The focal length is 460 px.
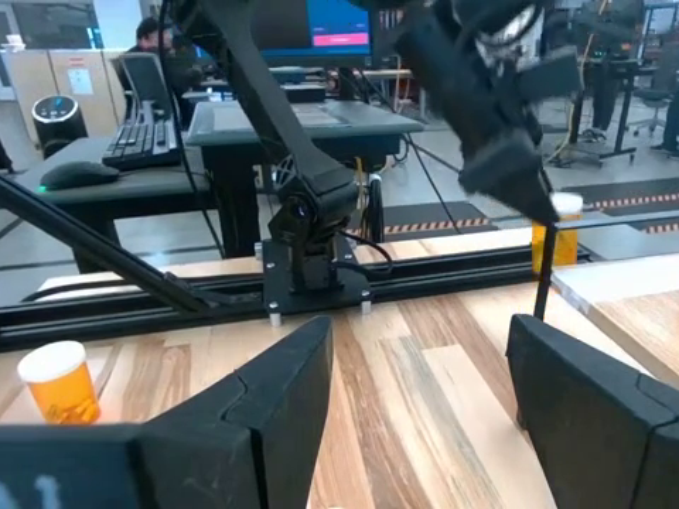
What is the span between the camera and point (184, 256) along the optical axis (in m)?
2.609

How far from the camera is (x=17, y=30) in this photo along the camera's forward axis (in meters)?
4.164

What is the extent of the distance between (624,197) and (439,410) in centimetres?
370.2

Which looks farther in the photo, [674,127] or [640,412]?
[674,127]

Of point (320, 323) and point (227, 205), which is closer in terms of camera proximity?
point (320, 323)

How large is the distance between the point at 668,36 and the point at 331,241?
5063 millimetres

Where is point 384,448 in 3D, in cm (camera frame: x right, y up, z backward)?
(3.7, -15.7, -36.4)

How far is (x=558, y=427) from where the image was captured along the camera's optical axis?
0.079 meters

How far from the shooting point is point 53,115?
1.399 m

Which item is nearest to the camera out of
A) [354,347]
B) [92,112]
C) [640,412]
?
[640,412]

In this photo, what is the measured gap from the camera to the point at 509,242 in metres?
0.698

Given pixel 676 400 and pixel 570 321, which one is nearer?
pixel 676 400

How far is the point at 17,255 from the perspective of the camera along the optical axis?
2930 millimetres

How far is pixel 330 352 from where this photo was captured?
0.101 meters

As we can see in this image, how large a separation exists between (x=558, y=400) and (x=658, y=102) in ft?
17.863

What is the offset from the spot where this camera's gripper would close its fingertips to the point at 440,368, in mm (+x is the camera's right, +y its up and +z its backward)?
(81, -95, -341)

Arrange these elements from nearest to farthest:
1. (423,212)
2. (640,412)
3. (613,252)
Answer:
(640,412) → (613,252) → (423,212)

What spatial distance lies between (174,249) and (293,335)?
9.151ft

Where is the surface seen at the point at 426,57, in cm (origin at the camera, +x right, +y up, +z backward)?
(6.6, 14.8, -33.8)

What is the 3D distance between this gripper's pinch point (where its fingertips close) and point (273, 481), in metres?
0.052

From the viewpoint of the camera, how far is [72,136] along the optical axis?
1427 mm

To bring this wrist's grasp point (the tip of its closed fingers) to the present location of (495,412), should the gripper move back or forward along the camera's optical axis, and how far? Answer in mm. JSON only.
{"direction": "forward", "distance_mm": 280}

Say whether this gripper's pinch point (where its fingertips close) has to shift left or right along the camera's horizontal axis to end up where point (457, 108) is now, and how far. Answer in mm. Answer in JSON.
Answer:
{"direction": "right", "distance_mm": 66}

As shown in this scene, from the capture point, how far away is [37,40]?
164.96 inches

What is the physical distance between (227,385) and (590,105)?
522.0 centimetres

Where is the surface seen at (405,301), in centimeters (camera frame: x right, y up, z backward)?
(8.4, -6.0, -57.1)

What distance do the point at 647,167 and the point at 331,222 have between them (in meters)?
4.619
